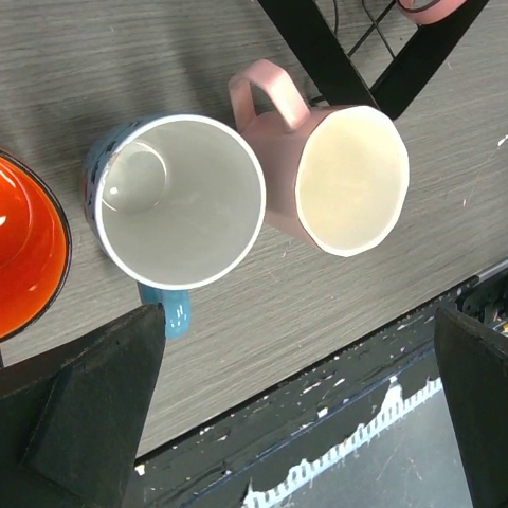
Operator: Suppose the light blue cup located at (173, 187) and a cup placed at the exact middle of the image trade positions. Which way does the light blue cup located at (173, 187) travel, right or left?
Robot: right
Operator: If a person has spotted the light blue cup located at (173, 187), is looking leftward in the picture the right advice for finding the pink cup located at (329, 150)?
Robot: no
